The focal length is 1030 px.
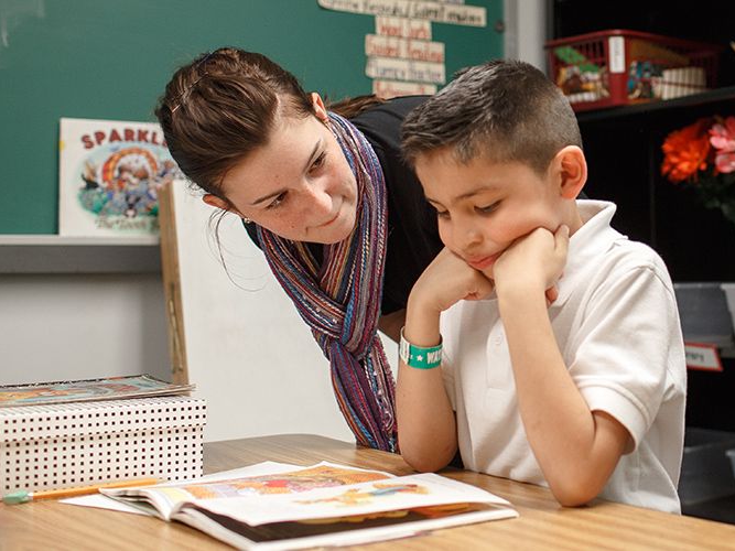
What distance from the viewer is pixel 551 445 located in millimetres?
991

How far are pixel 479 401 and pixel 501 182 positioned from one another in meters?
0.27

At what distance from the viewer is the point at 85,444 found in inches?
45.1

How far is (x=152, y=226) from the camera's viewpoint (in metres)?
2.46

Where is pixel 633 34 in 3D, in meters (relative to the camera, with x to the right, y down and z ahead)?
(0.67, -0.61, 2.61)

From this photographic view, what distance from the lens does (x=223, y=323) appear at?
2.38 meters

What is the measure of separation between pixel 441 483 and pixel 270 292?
147cm

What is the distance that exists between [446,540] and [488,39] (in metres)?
2.31

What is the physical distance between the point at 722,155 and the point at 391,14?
96cm

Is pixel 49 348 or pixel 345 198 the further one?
pixel 49 348

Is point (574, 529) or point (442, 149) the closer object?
point (574, 529)

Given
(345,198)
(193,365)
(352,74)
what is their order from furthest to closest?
(352,74) > (193,365) > (345,198)

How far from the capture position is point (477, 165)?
1045mm

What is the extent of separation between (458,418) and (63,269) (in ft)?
4.54

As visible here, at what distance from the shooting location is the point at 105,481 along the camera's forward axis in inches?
45.5

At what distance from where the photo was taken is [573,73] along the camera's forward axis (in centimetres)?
278

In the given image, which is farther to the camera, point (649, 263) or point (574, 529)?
point (649, 263)

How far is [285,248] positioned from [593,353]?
57 centimetres

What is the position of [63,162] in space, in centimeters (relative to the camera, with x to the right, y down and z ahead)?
(-69, -26, 234)

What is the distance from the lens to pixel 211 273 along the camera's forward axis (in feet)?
7.81

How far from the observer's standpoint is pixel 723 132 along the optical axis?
7.91 ft

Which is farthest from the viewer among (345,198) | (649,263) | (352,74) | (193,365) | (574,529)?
(352,74)

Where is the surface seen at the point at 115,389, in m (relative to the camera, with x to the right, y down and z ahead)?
(-0.31, 0.14, 1.26)
